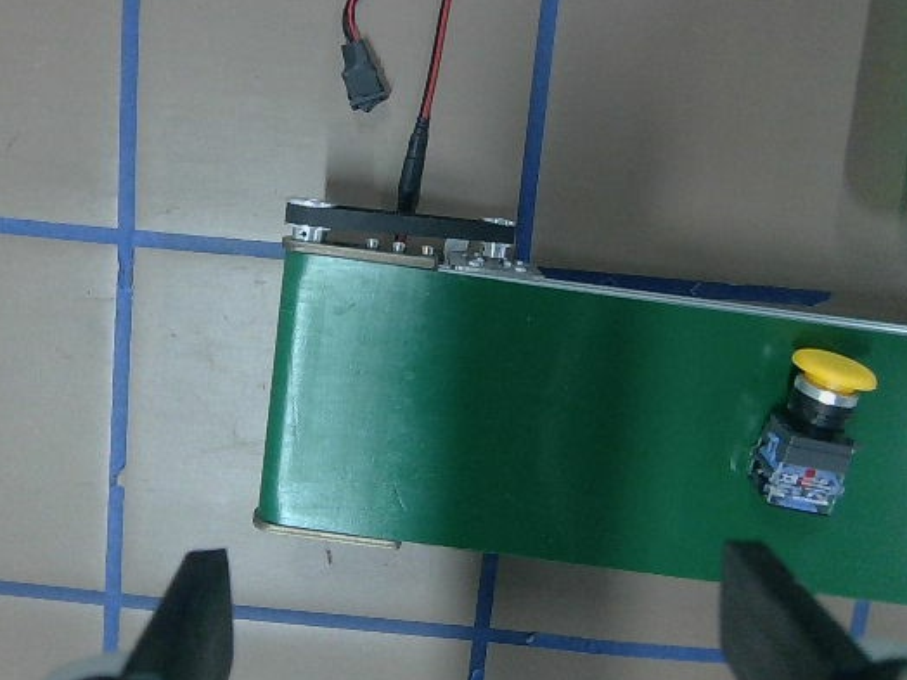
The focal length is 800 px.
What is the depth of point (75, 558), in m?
0.52
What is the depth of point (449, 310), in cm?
41.2
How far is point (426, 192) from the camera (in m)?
0.47
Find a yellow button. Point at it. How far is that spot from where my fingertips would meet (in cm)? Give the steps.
Where the fingertips would meet: pixel (468, 562), depth ≈ 16.0 cm
Yellow button: pixel (829, 371), depth ≈ 39.5 cm
Forward = object depth − fingertip depth = 39.5 − 16.0 = 23.5 cm
Right of the fingertips ≈ 19.6 cm
Down from the fingertips ≈ -1.0 cm
Total distance = √(forward² + right² + down²) = √(23.5² + 19.6² + (-1.0)²) = 30.6 cm
